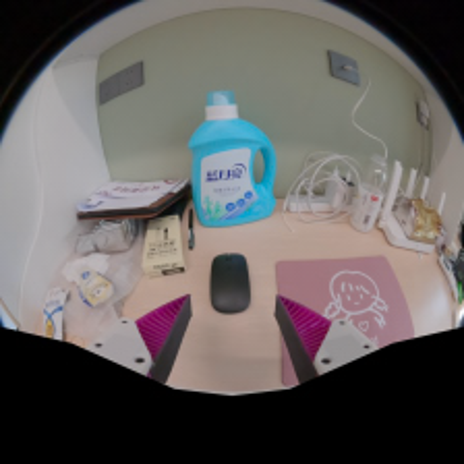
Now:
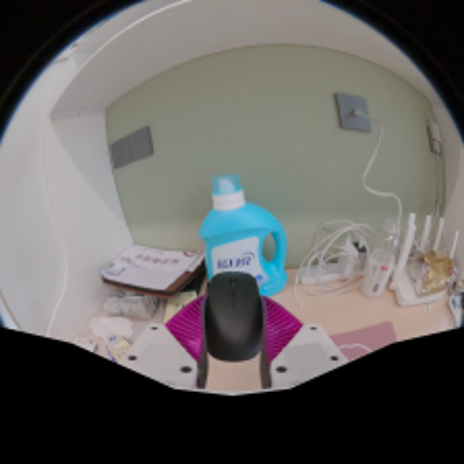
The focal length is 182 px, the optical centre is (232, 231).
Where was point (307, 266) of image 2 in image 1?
[295, 193]
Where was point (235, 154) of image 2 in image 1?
[227, 81]
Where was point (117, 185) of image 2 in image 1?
[100, 121]
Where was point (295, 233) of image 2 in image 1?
[282, 160]
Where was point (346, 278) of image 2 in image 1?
[335, 209]
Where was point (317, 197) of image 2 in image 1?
[306, 128]
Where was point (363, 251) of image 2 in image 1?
[351, 185]
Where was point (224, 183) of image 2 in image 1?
[218, 96]
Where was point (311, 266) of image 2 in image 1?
[299, 194]
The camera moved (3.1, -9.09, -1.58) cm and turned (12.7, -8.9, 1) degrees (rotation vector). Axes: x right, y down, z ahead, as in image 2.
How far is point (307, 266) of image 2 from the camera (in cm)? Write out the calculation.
Same point in image 1: (295, 193)
Lens distortion: too large to triangulate
Depth by eye ≈ 44.3 cm
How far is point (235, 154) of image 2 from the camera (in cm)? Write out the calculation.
Same point in image 1: (227, 81)
Lens distortion: too large to triangulate
Depth by eye ≈ 38.6 cm
